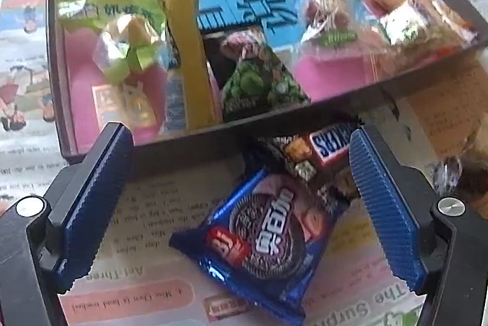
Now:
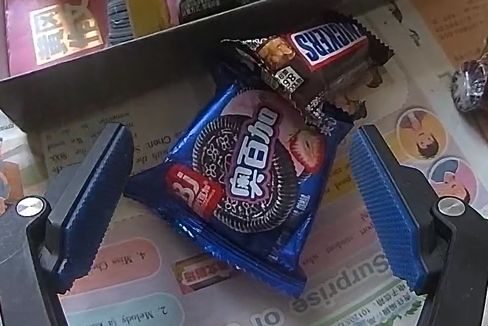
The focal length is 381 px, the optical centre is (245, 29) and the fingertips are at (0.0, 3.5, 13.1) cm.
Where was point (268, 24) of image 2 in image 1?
[292, 124]
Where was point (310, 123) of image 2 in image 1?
[317, 202]
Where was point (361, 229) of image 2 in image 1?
[349, 282]
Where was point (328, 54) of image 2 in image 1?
[336, 150]
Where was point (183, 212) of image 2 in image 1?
[218, 261]
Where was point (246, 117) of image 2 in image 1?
[271, 195]
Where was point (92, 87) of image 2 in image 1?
[147, 160]
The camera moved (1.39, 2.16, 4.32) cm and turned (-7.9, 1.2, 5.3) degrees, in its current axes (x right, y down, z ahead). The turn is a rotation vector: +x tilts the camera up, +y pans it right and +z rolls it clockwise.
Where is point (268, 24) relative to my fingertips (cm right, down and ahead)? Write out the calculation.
In image 1: (292, 124)
Lens distortion: small
Corrected for the turn = (292, 124) rotated by (7.9, -1.2, -5.3) degrees = (289, 65)
Disparity in y = 65 − 24 = 41 px
Pixels from centre = 65 − 29 = 36 px
Depth = (focal length × move down − pixels from centre × move ahead) / disparity = (381 × 2.16 − 36 × 4.32) / 41 = (822.96 − 155.52) / 41 = 667.44 / 41 = 16.3 cm
Right of the camera = (x − centre x) × depth / focal length = (268 − 245) × 16.3 / 381 = 1.0 cm
Down from the camera = (y − centre y) × depth / focal length = (24 − 29) × 16.3 / 381 = -0.2 cm
Offset = (right, down, depth) − fingertips = (1.0, -0.2, 16.3) − (0.0, 3.5, 13.1) = (1.0, -3.7, 3.2) cm
Between the fingers? no
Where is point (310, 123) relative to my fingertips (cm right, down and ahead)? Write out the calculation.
In image 1: (317, 202)
Lens distortion: too large to triangulate
Estimated depth ≈ 13.2 cm
Right of the camera = (x − centre x) × depth / focal length = (310 − 245) × 13.2 / 381 = 2.3 cm
Down from the camera = (y − centre y) × depth / focal length = (123 − 29) × 13.2 / 381 = 3.3 cm
Offset = (right, down, depth) − fingertips = (2.3, 3.3, 13.2) − (0.0, 3.5, 13.1) = (2.3, -0.2, 0.1) cm
Between the fingers? maybe
